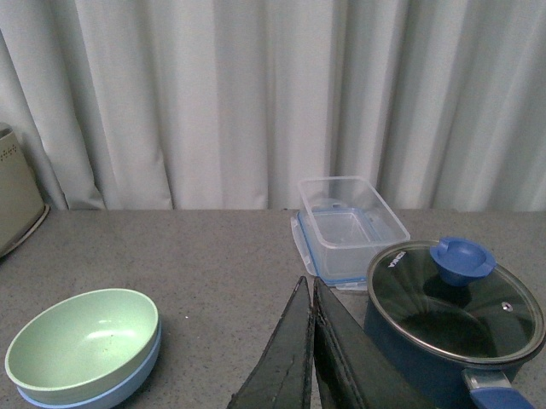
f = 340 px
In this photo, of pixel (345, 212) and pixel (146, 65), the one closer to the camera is pixel (146, 65).
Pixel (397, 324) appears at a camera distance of 31.6cm.
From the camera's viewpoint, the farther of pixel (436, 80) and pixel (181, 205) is pixel (181, 205).
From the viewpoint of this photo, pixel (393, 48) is 53.8cm away.
